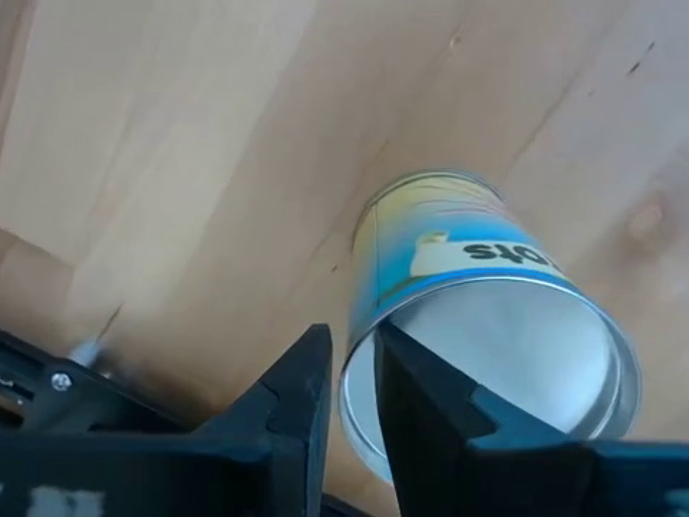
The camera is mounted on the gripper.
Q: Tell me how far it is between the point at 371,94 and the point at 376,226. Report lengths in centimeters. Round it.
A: About 5cm
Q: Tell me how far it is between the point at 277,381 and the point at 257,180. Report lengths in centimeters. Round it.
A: About 13cm
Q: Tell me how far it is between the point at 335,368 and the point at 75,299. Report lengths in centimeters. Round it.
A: About 13cm
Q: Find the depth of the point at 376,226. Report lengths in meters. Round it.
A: About 0.16m
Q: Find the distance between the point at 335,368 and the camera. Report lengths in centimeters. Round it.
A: About 23cm
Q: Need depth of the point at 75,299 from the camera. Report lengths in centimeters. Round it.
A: About 22cm
